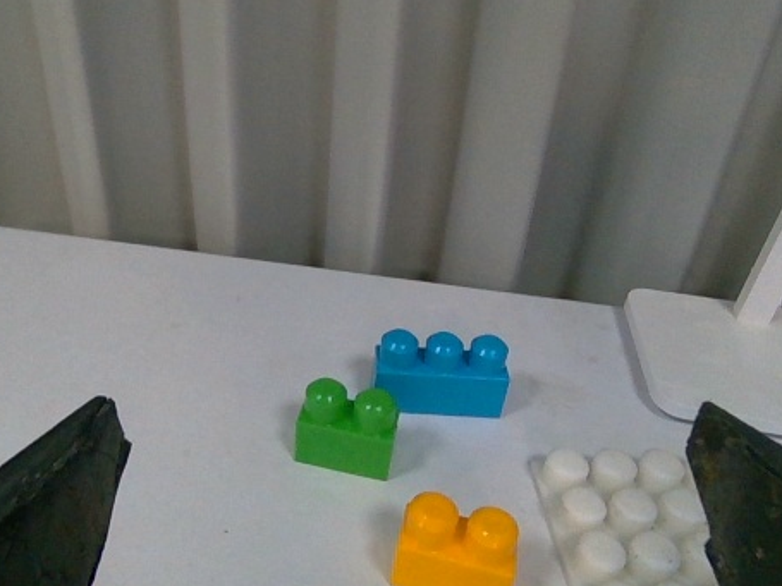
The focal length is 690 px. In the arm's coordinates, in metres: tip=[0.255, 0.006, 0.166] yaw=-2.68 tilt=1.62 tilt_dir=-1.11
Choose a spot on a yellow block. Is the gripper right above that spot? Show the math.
Yellow block: pixel (456, 552)
Going straight down, the gripper lands: below the picture
Gap right in the picture: about 0.062 m
Gap up in the picture: about 0.178 m
Picture right, in the arm's axes = (cos(yaw), sin(yaw)) = (cos(-2.68), sin(-2.68)) = (-0.895, -0.445)
Picture up, in the arm's axes = (-sin(yaw), cos(yaw)) = (0.445, -0.895)
Move = gap right * picture right + gap up * picture up = 0.062 * (-0.895, -0.445) + 0.178 * (0.445, -0.895) = (0.024, -0.187) m
Goal = tip + move = (0.255, 0.006) + (0.024, -0.187) = (0.279, -0.181) m
Distance to move = sqrt(0.024^2 + (-0.187)^2) = 0.189 m
Lined up (within 0.02 m)? 0.189 >= 0.02, so no
